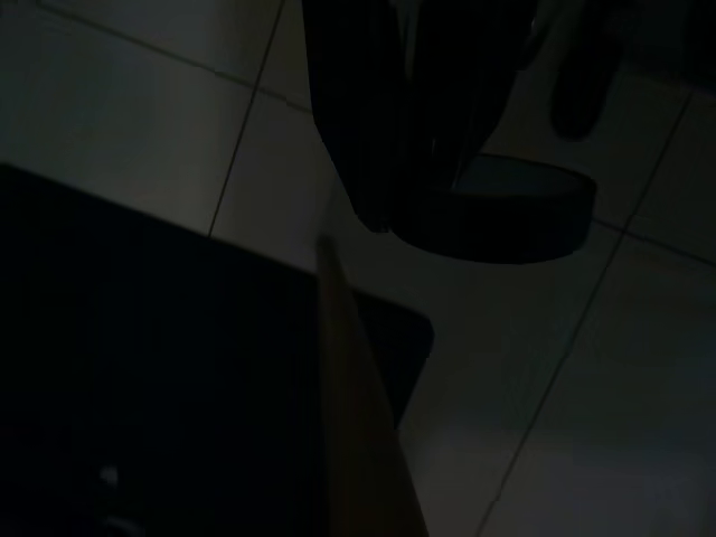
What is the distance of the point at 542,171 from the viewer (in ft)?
0.376

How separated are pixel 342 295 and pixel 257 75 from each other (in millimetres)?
382

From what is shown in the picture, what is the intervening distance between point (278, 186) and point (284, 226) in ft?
0.199

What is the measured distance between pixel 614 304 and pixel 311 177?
0.498 metres

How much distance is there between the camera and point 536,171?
114 mm

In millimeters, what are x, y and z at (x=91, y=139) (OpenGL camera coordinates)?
(-405, 208, -674)

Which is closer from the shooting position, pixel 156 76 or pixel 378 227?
pixel 378 227

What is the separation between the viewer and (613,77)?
612 mm

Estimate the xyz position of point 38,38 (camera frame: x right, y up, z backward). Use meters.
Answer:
(-0.469, 0.351, -0.654)

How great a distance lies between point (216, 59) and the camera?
2.106ft

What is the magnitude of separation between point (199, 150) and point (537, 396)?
0.651 meters

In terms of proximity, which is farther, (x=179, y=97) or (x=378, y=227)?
(x=179, y=97)

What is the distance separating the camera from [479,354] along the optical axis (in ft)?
2.302

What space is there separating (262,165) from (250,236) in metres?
0.109

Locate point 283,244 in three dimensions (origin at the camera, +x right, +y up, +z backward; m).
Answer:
(-0.112, 0.048, -0.681)

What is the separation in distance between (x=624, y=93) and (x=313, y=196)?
1.519 feet

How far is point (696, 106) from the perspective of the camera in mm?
612

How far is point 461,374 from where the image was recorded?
2.327ft

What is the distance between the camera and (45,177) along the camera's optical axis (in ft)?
2.266

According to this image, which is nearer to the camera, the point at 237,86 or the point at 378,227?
the point at 378,227

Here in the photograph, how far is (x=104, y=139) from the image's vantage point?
672 millimetres
